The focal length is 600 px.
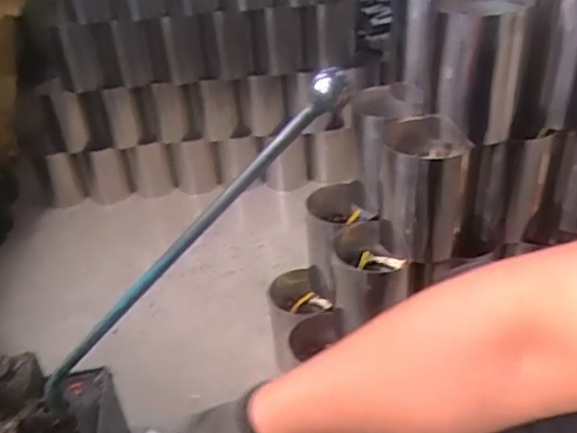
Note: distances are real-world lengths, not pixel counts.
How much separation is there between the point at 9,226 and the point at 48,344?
0.475m

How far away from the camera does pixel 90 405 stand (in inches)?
28.52

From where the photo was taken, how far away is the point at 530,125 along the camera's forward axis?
822mm

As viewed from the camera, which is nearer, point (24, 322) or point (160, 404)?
point (160, 404)

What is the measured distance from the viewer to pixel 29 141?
5.887 ft

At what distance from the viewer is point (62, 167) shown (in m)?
1.518

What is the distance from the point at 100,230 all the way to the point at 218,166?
0.340 m

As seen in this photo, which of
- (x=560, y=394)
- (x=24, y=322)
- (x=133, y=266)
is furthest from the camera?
(x=133, y=266)

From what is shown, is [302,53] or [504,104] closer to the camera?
[504,104]

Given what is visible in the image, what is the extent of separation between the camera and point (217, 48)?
1393 millimetres

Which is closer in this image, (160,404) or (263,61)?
(160,404)

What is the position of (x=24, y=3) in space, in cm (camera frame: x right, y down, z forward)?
(-71.2, -57.5, 163.3)

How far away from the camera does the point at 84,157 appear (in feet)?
5.003

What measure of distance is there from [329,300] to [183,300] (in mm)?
363

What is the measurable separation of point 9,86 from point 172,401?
3.781 ft

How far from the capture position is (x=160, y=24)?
137.9 centimetres

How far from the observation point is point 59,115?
1.470m

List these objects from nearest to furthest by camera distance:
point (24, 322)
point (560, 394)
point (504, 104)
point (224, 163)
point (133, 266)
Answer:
point (560, 394)
point (504, 104)
point (24, 322)
point (133, 266)
point (224, 163)

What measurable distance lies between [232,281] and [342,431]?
0.877 metres

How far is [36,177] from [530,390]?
1.453 meters

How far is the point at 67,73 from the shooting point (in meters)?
1.427

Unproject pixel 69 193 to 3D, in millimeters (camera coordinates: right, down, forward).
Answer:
(-568, -60, 1568)

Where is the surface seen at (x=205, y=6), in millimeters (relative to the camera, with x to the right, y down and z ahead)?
(-183, -463, 1332)
